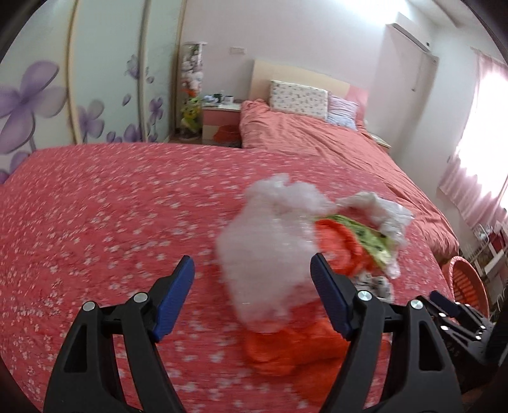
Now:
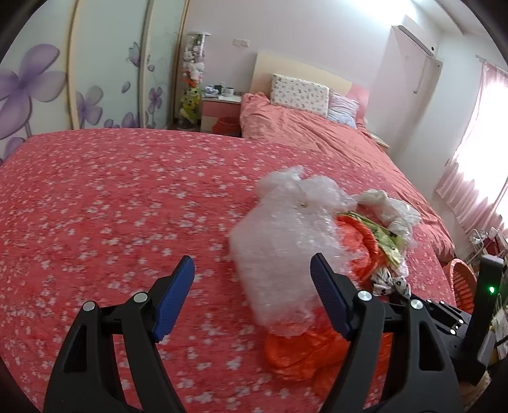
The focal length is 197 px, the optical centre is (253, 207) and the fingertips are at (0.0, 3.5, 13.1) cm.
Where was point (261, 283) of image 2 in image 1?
[243, 284]
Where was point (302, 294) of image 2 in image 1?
[278, 293]
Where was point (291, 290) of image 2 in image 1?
[269, 290]
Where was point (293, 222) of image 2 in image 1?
[272, 228]
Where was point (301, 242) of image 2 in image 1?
[279, 245]
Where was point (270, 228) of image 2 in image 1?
[251, 234]
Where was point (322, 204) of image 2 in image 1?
[301, 209]
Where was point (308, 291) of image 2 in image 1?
[283, 291]
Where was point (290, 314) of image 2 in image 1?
[267, 312]
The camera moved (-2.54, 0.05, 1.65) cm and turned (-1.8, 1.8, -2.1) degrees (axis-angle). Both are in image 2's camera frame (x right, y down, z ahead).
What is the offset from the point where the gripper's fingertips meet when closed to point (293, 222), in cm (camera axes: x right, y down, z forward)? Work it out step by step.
Same point in image 1: (272, 228)
Lens distortion: small
With the camera's turn undone = (272, 228) rotated by (1.8, -1.8, 2.1) degrees = (265, 222)
Parallax in x = 265 - 293 = -28 px
Pixels from centre = 265 - 253 = 12 px
Depth = (focal length · move right - pixels from centre · move ahead) / parallax = (197 · (-2.54) - 12 · 1.65) / (-28) = (-500.38 - 19.8) / (-28) = -520.18 / (-28) = 18.6 cm
Right of the camera = (x - centre x) · depth / focal length = (293 - 253) · 18.6 / 197 = 3.8 cm
Down from the camera = (y - centre y) · depth / focal length = (222 - 207) · 18.6 / 197 = 1.4 cm
From the fingertips = (right, down, depth) - fingertips = (3.8, 1.4, 18.6) - (0.0, 3.5, 13.1) = (3.8, -2.1, 5.5) cm
Between the fingers? no
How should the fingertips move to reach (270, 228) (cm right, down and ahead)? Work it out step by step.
Same point in image 1: (251, 234)
Lens distortion: small
With the camera's turn undone = (251, 234) rotated by (1.8, -1.8, 2.1) degrees = (244, 228)
Parallax in x = 244 - 270 = -26 px
Pixels from centre = 244 - 253 = -9 px
Depth = (focal length · move right - pixels from centre · move ahead) / parallax = (197 · (-2.54) - (-9) · 1.65) / (-26) = (-500.38 - (-14.85)) / (-26) = -485.53 / (-26) = 18.7 cm
Right of the camera = (x - centre x) · depth / focal length = (270 - 253) · 18.7 / 197 = 1.6 cm
Down from the camera = (y - centre y) · depth / focal length = (228 - 207) · 18.7 / 197 = 2.0 cm
From the fingertips = (right, down, depth) - fingertips = (1.6, 2.0, 18.7) - (0.0, 3.5, 13.1) = (1.6, -1.5, 5.6) cm
Between the fingers? no
